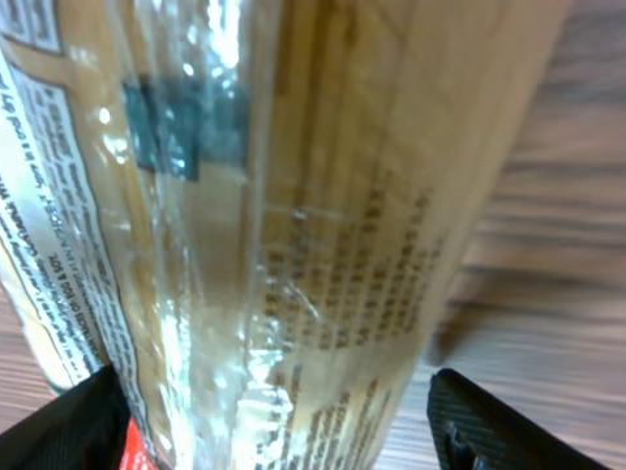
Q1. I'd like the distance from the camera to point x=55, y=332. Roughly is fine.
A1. 91 mm.

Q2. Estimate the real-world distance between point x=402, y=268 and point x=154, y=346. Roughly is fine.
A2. 43 mm.

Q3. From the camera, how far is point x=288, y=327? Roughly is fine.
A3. 65 mm.

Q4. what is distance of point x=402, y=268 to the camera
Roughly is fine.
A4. 69 mm.

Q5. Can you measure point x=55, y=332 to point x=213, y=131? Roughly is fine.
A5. 70 mm.

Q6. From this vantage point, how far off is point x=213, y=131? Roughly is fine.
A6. 51 mm.

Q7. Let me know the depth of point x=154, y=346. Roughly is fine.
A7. 70 mm.

